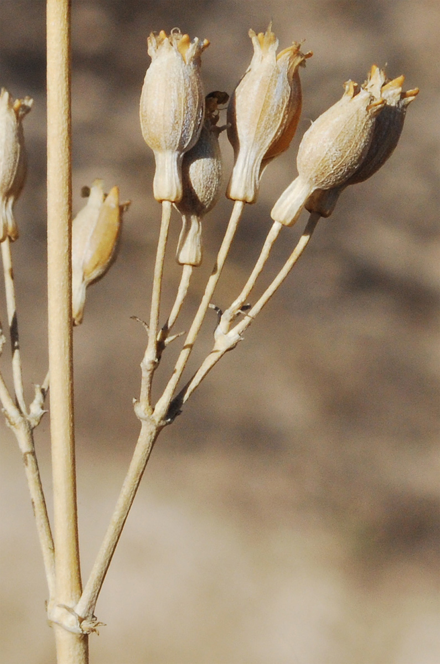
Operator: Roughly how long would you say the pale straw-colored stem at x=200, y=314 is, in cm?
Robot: 1.5
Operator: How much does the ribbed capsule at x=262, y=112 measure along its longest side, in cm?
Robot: 1.1
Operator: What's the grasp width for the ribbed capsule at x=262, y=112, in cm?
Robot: 0.4
